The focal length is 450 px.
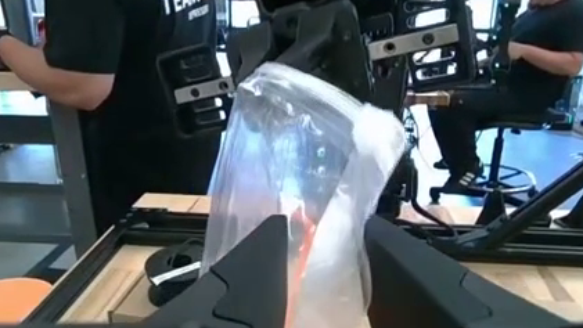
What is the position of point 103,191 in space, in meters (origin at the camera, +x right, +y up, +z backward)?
(-0.522, -0.077, -1.234)

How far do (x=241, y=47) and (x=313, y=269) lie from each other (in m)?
0.160

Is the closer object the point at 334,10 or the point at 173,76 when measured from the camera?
the point at 334,10

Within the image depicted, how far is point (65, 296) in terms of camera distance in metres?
0.513

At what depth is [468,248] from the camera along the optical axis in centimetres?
60.4

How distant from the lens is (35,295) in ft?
1.973

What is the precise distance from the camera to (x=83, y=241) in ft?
4.225

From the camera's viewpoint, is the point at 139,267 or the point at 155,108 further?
the point at 155,108

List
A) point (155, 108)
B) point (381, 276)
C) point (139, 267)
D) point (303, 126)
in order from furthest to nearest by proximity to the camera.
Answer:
point (155, 108)
point (139, 267)
point (303, 126)
point (381, 276)

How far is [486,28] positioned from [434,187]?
38.57 inches

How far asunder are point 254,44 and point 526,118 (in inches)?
98.42

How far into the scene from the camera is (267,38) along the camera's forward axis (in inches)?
9.42

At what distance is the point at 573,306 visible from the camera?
518 millimetres

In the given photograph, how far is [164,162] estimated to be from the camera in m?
1.029

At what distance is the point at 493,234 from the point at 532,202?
2.50 inches

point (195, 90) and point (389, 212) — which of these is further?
point (389, 212)

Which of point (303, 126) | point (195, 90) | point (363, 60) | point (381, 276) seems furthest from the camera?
point (195, 90)

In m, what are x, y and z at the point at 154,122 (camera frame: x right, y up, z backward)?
(-0.301, 0.091, -0.979)

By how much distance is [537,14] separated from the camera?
222.2cm

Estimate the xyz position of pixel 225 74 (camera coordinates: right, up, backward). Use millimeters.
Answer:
(-42, 57, -282)

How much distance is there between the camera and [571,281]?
56.2 cm

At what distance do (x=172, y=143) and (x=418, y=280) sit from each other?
0.984 m

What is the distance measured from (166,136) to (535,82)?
6.511 feet
